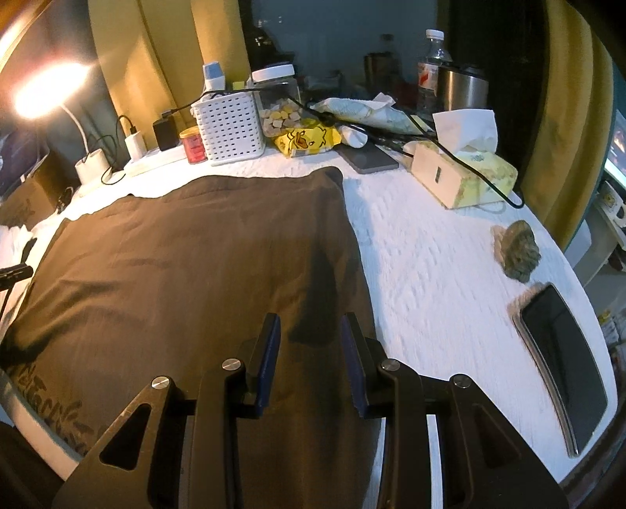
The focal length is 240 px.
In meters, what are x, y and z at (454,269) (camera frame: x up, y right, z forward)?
(-0.012, 0.125, 0.182)

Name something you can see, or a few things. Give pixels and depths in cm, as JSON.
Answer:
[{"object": "grey tablet", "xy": [370, 159], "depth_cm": 31.2}]

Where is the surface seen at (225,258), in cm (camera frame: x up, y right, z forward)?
(-0.2, -7.4, 20.4)

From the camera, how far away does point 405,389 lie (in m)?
0.063

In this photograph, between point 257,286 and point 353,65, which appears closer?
point 257,286

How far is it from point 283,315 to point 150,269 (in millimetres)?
155

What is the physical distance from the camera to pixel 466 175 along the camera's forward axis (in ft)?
0.656

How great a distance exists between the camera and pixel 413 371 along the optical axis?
0.233 ft

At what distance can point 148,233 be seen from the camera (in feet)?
0.804

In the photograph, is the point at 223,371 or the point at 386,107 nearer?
the point at 223,371

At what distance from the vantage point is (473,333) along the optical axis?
142mm

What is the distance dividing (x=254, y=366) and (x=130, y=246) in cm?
26.0

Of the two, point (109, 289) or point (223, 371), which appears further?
point (109, 289)

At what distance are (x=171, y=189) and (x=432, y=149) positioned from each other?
0.380 meters

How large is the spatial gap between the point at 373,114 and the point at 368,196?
5.78 inches

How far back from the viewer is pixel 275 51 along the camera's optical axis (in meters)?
0.442

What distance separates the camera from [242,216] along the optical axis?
0.242 metres

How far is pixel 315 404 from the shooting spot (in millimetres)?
117
